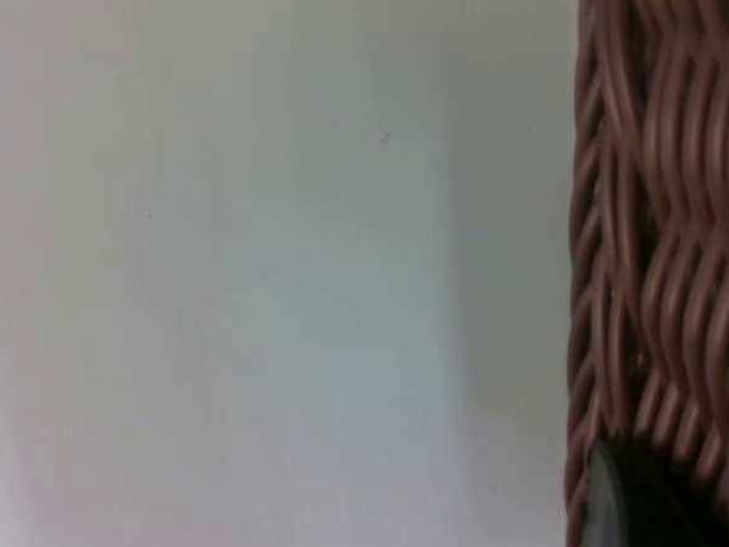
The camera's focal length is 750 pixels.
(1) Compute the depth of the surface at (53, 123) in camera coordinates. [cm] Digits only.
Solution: 20.2
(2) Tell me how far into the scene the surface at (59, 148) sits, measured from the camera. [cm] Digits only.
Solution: 20.3
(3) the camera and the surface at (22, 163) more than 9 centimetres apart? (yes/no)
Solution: yes
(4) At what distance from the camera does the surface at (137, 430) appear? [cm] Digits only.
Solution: 22.0
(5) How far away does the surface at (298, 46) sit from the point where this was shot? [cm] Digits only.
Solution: 21.7
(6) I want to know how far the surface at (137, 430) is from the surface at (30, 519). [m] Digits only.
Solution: 0.037
